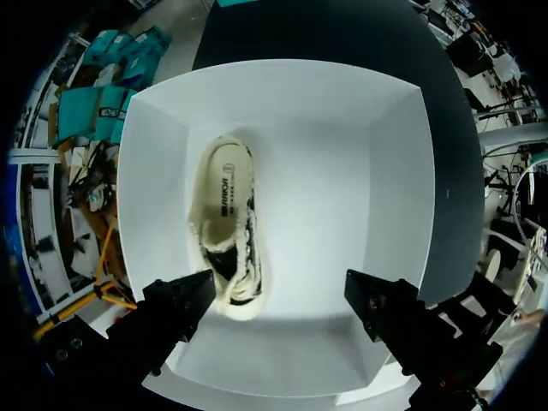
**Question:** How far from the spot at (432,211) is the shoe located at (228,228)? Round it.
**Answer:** Roughly 24cm.

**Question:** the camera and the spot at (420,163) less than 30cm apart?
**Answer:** Yes

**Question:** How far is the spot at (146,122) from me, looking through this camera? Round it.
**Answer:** About 15cm from the camera.

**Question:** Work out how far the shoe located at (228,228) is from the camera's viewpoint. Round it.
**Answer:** 24cm from the camera.

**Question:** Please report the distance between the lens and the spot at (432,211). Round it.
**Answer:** 12cm, roughly.

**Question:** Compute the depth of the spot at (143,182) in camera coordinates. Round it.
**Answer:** I'd estimate 16cm.

